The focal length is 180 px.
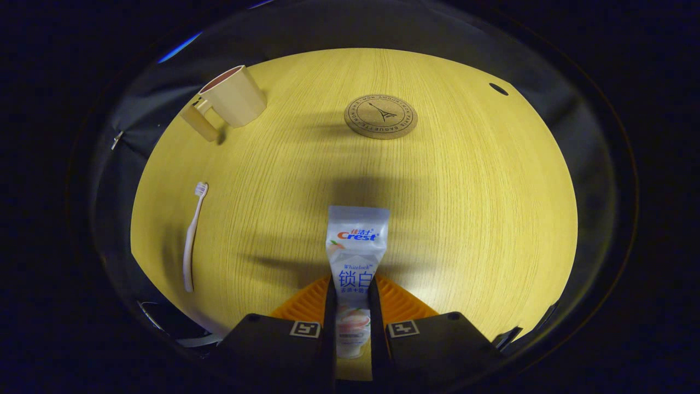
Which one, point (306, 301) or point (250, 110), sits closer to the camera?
point (306, 301)

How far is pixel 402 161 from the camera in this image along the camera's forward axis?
168mm

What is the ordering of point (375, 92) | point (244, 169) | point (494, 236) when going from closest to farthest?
point (494, 236), point (244, 169), point (375, 92)

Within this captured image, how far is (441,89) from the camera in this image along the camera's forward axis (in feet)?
0.661

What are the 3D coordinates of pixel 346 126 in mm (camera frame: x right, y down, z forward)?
(-4, -100, 187)

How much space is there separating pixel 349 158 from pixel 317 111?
0.321ft

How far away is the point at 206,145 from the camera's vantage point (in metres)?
0.208

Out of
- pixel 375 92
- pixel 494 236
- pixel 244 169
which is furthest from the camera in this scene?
pixel 375 92

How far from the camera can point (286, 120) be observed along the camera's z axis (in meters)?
0.199

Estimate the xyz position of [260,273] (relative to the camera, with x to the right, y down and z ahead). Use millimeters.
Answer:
(-89, 81, 145)

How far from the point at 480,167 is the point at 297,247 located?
0.716ft

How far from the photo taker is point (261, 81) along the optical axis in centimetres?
25.3

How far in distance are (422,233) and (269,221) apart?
14.5cm

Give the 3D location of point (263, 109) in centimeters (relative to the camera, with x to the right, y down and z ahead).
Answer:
(-13.3, -16.1, 21.1)

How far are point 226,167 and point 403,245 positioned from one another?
234 millimetres

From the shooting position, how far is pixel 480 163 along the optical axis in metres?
0.160

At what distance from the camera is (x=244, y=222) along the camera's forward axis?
0.162 meters

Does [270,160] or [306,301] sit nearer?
[306,301]

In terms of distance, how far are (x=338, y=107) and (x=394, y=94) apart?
0.085m

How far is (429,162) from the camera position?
16.5 cm

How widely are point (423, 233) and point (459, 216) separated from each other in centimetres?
4.2

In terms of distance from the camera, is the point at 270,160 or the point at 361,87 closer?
the point at 270,160

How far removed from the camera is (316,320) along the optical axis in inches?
2.97
